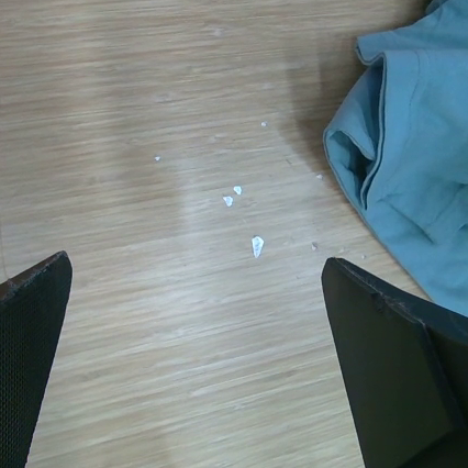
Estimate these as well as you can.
Give a pixel on a grey-blue shirt, and its distance along the optical axis in mm. Don't guess: give null if it isn't shown.
(450,164), 327 millimeters
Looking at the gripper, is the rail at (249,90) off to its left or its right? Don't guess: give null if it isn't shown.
null
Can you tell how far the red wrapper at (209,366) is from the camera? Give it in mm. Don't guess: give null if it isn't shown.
null
